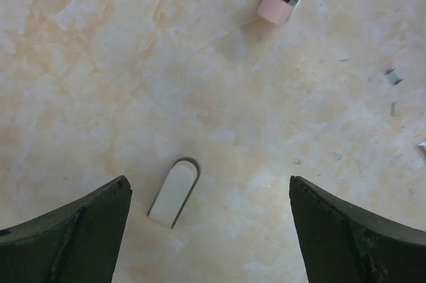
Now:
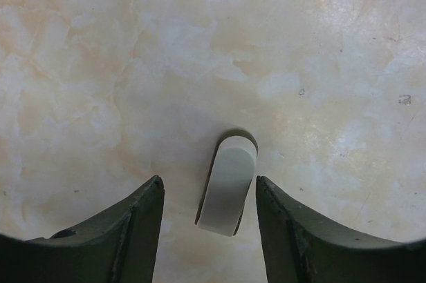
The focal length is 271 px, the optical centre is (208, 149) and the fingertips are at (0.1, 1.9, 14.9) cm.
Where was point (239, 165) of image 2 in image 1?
[183, 182]
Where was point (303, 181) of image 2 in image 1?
[226, 203]
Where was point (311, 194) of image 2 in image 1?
[231, 212]
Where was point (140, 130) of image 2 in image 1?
[124, 144]
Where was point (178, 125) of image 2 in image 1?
[151, 147]
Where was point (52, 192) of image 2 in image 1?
[46, 175]
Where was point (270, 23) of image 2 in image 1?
[224, 96]
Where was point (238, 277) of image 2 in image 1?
[170, 265]
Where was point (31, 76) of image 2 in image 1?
[57, 91]
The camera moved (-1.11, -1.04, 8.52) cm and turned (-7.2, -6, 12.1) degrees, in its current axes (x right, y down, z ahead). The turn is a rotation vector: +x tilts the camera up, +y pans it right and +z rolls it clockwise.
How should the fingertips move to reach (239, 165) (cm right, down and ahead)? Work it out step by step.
Same point in image 1: (183, 182)
Lens distortion: small
Without the rotation = (183, 182) rotated by (7.2, 6, -12.1) degrees = (215, 149)
Shift in x = 215 - 239 = -24 px
Pixels from centre = 215 - 208 = 7 px
Depth = (focal length × move right - pixels from centre × move ahead) / shift = (271 × (-1.11) - 7 × 8.52) / (-24) = (-300.81 - 59.64) / (-24) = -360.45 / (-24) = 15.0 cm
Right of the camera = (x - centre x) × depth / focal length = (239 - 208) × 15.0 / 271 = 1.7 cm
Down from the camera = (y - centre y) × depth / focal length = (165 - 149) × 15.0 / 271 = 0.9 cm
Offset = (right, down, depth) - fingertips = (1.7, 0.9, 15.0) - (0.1, 1.9, 14.9) = (1.6, -1.0, 0.1) cm
Between the fingers? maybe
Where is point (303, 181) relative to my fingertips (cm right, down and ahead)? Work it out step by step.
Same point in image 1: (226, 203)
Lens distortion: small
Without the rotation = (226, 203) rotated by (7.2, 6, -12.1) degrees = (262, 161)
Shift in x = 262 - 303 = -41 px
Pixels from centre = 262 - 208 = 54 px
Depth = (focal length × move right - pixels from centre × move ahead) / shift = (271 × (-1.11) - 54 × 8.52) / (-41) = (-300.81 - 460.08) / (-41) = -760.89 / (-41) = 18.6 cm
Right of the camera = (x - centre x) × depth / focal length = (303 - 208) × 18.6 / 271 = 6.5 cm
Down from the camera = (y - centre y) × depth / focal length = (181 - 149) × 18.6 / 271 = 2.2 cm
Offset = (right, down, depth) - fingertips = (6.5, 2.2, 18.6) - (0.1, 1.9, 14.9) = (6.4, 0.3, 3.7) cm
Between the fingers? no
